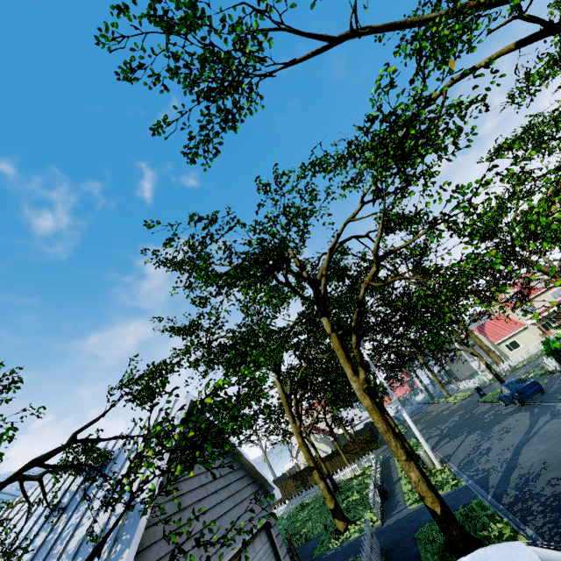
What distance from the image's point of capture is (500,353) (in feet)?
147

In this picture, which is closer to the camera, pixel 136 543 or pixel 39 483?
pixel 136 543

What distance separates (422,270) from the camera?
1027 inches

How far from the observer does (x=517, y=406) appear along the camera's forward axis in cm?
1934

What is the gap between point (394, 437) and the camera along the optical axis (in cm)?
909

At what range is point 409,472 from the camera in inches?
341

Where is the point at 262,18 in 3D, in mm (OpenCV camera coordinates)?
(-331, -4813, 5160)

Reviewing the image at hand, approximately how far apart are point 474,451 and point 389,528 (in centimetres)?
709

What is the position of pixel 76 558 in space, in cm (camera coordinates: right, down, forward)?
(-341, 465, 469)

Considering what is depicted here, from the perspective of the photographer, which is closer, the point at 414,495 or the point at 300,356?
the point at 414,495

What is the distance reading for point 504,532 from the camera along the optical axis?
795cm

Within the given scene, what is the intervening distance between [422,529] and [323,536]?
24.3 ft

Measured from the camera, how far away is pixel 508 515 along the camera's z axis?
28.2 ft

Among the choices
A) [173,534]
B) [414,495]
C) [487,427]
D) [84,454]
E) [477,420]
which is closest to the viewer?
[173,534]

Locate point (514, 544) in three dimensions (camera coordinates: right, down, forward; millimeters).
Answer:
(4079, 4615, 4898)

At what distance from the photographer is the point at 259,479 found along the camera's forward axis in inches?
352

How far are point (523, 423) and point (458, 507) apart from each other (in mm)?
8166

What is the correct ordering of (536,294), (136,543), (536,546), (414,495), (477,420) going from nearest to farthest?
(136,543) < (536,546) < (414,495) < (477,420) < (536,294)

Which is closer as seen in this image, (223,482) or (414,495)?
(223,482)

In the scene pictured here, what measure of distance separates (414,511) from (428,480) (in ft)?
18.1

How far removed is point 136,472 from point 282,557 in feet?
28.0

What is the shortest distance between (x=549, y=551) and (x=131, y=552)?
7004 mm

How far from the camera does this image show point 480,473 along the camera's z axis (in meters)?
12.4
